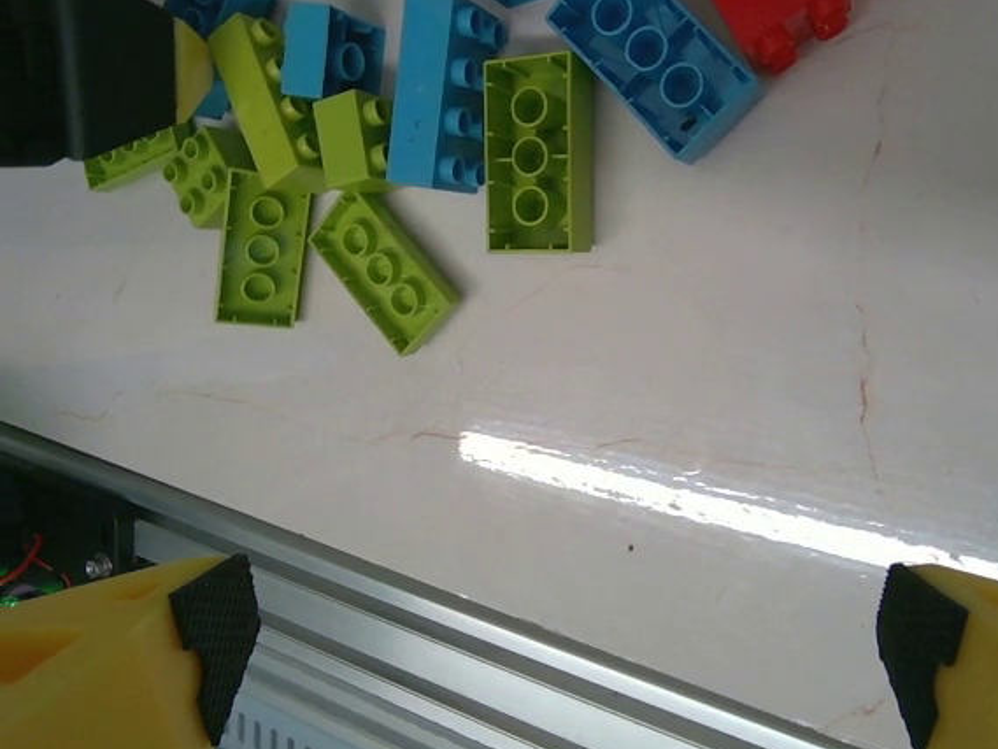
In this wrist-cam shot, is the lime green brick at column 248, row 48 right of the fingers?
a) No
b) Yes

a

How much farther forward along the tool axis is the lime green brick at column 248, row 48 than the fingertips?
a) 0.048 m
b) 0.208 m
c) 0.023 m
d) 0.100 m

b

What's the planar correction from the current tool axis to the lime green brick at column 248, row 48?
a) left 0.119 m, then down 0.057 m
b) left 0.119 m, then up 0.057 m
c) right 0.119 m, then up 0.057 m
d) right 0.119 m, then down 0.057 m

b

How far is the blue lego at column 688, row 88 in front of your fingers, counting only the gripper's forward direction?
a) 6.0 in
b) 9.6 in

a

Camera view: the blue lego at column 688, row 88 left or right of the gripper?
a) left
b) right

b

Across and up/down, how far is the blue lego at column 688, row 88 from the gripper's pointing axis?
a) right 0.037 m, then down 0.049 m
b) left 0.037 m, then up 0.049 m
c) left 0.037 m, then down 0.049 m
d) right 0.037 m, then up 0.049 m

d

